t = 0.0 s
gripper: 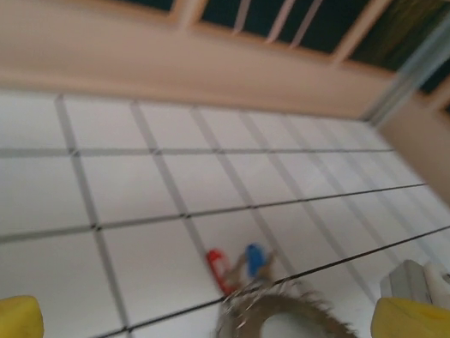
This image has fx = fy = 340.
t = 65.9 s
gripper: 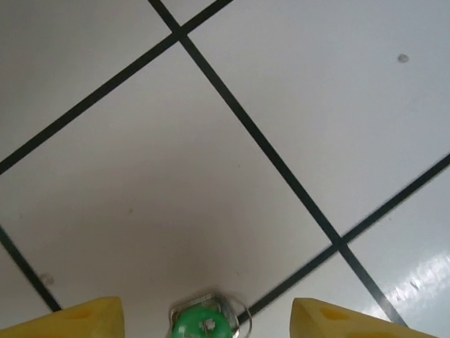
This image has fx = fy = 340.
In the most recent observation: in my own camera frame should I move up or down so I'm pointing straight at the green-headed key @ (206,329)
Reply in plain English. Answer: In the gripper's camera frame, the direction toward the green-headed key @ (206,329) is down.
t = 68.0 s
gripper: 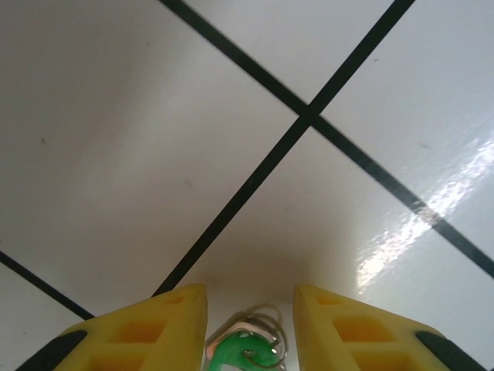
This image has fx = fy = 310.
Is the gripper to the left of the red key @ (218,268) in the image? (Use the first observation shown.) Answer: yes
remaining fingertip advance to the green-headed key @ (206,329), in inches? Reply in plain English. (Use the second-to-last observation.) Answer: The along-axis distance from the fingertips to the green-headed key @ (206,329) works out to 0.8 inches.
